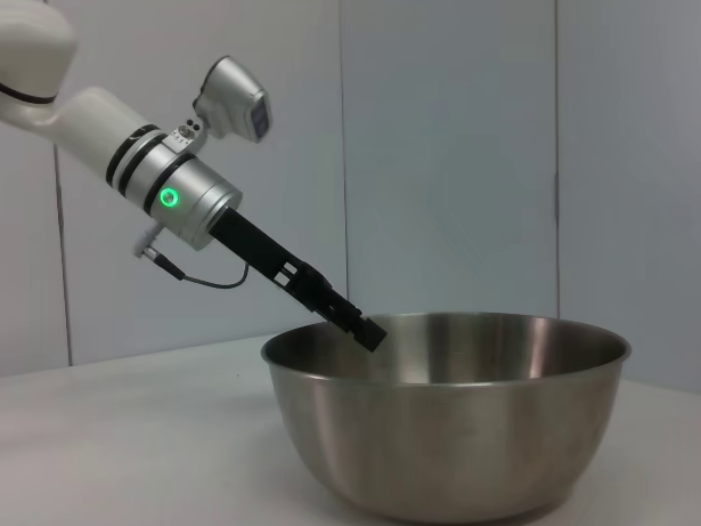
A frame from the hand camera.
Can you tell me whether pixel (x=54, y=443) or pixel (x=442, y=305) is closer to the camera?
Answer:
Pixel (x=54, y=443).
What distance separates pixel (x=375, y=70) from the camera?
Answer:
Approx. 36.8 inches.
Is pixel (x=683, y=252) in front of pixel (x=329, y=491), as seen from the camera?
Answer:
No.
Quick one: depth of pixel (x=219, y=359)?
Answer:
Approx. 32.2 inches.
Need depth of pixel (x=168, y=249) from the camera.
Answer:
Approx. 33.9 inches.
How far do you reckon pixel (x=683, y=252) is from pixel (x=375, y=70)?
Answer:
Approx. 19.3 inches.
